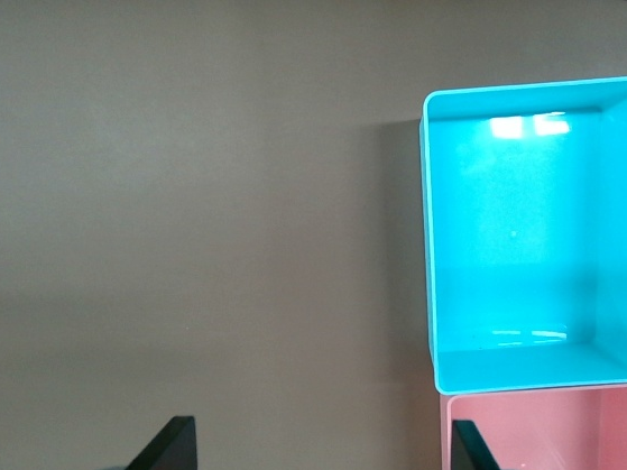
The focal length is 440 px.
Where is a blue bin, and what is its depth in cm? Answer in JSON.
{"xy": [544, 174], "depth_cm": 53.4}
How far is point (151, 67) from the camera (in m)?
0.512
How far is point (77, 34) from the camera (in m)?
0.506
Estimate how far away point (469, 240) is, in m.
0.551
